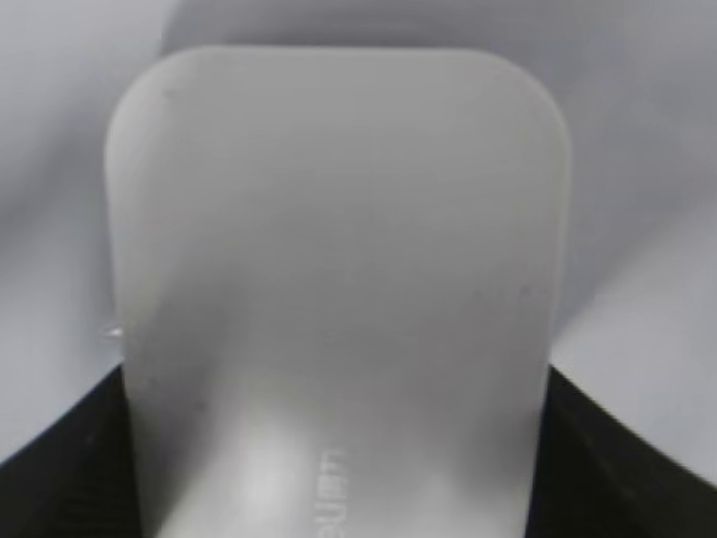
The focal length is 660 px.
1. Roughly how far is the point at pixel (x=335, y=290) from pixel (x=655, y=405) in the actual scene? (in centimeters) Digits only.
11.1
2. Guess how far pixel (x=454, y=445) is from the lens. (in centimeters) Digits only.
9.6
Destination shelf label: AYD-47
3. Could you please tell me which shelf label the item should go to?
The item should go to the shelf labelled AYD-47.
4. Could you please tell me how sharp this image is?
The image is quite blurry, with little fine detail visible.
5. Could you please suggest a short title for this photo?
Blurry rounded object up close
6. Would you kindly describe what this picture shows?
A pale grey object with rounded corners and faint embossed lettering fills much of a close-up view, with a light grey surface behind it and dark shapes at the lower left and right edges.
